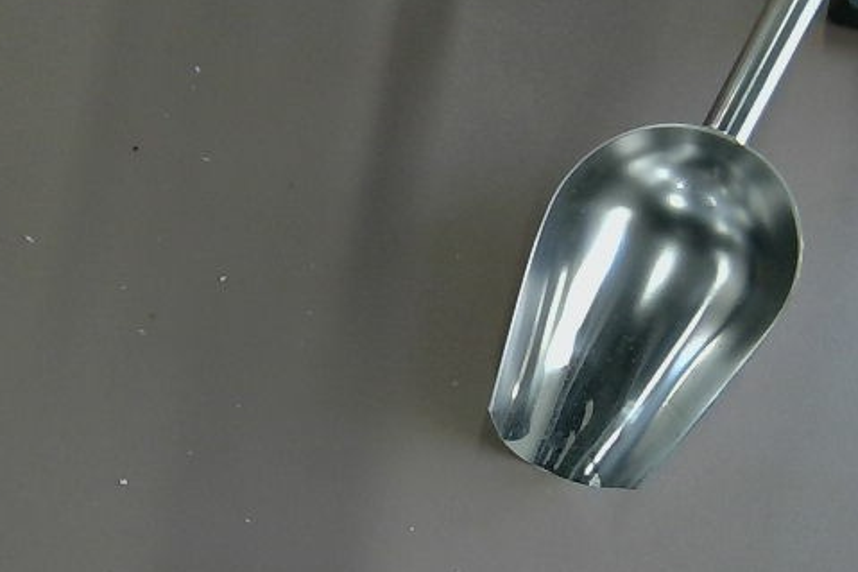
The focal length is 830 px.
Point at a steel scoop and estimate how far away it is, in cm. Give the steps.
Position in the image: (663, 268)
Edges: (604, 144), (801, 243)
Apparent span = sqrt((801 - 604)**2 + (243 - 144)**2) = 220 px
Physical span ~ 8.2 cm
Depth = focal length * physical span / apparent span = 830 * 8.2 / 220 = 30.9 cm
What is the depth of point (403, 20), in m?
0.360
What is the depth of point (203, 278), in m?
0.355
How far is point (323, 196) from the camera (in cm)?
35.6
